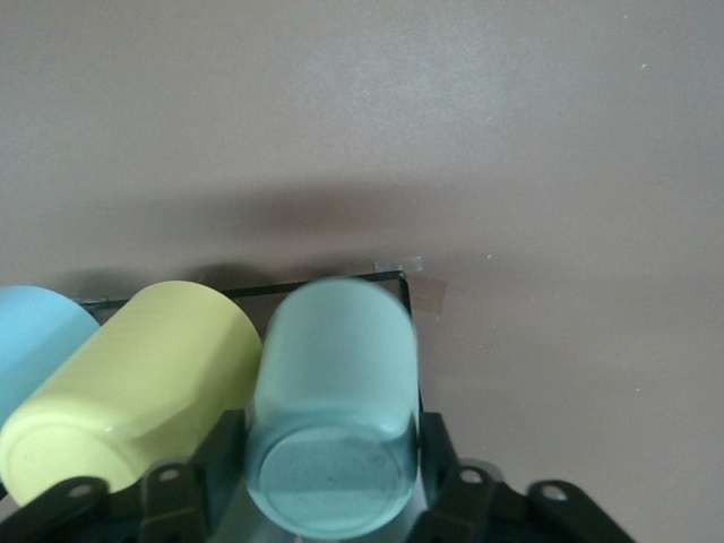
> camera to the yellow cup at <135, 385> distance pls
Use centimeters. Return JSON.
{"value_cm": 14.4}
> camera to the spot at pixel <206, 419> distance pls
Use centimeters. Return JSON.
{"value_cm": 15.7}
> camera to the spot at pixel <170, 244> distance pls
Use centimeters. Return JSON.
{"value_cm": 27.8}
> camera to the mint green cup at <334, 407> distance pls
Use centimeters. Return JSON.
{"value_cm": 12.9}
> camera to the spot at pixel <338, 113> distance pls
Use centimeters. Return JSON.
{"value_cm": 25.5}
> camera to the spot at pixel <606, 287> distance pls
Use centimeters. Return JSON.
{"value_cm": 28.8}
